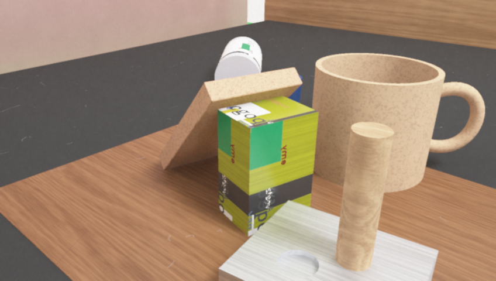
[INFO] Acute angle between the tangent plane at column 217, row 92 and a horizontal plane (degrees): 45
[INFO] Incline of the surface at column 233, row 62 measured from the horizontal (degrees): 90
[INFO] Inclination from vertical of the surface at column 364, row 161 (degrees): 0
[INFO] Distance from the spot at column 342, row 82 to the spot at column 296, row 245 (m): 0.123
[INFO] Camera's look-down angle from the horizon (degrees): 24
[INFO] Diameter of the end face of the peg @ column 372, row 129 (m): 0.018
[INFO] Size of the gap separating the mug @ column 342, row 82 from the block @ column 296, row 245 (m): 0.068
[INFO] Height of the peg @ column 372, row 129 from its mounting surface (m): 0.070
